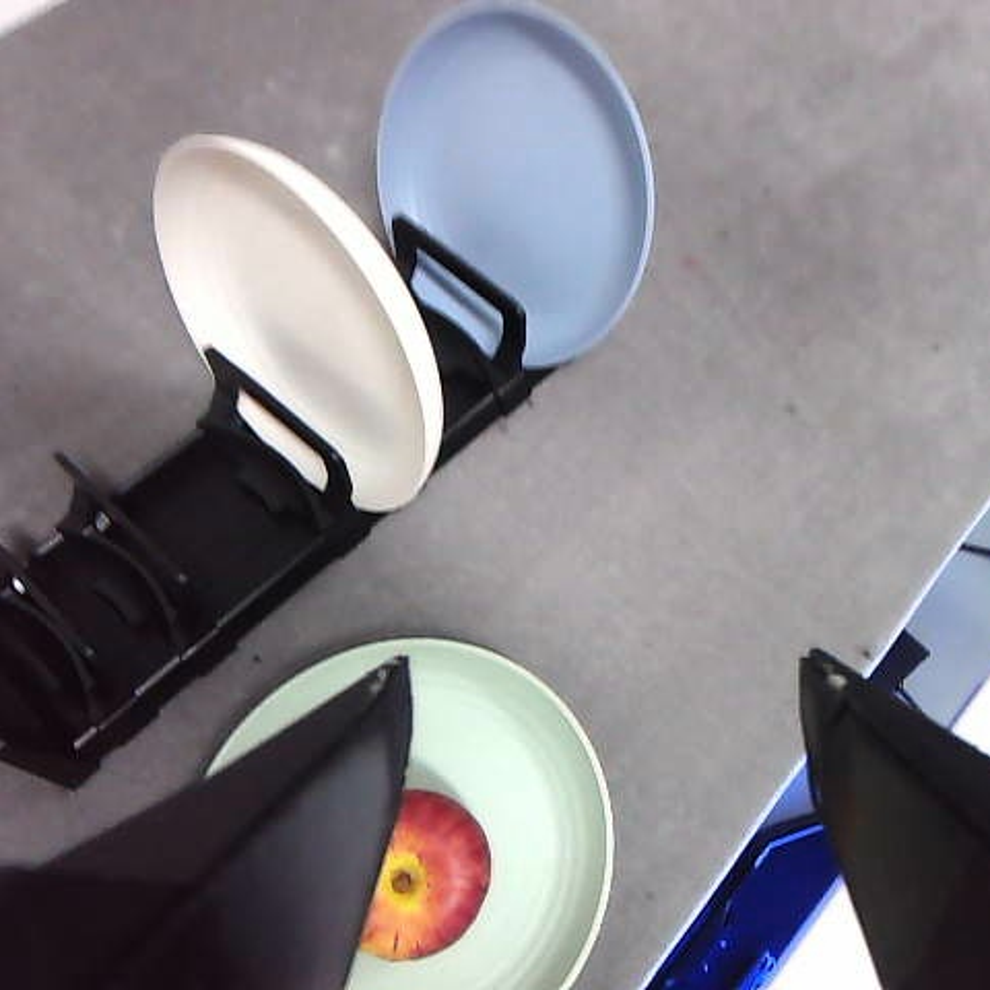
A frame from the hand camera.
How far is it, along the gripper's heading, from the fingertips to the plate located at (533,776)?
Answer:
28.1 centimetres
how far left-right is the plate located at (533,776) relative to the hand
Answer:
3.8 centimetres to the left
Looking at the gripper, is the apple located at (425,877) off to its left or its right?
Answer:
left
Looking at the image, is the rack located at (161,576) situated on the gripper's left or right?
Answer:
left
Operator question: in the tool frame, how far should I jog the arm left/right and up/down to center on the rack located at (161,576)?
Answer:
21.3 centimetres to the left, 12.2 centimetres down
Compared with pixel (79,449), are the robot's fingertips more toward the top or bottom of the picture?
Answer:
bottom
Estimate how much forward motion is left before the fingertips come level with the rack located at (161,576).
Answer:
29.3 centimetres
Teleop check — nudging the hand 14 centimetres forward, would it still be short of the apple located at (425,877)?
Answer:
yes
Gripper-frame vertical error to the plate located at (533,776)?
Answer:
22.8 centimetres down
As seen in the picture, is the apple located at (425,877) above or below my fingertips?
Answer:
below
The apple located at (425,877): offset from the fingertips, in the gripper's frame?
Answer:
7.7 centimetres to the left, 21.9 centimetres down, 20.2 centimetres forward
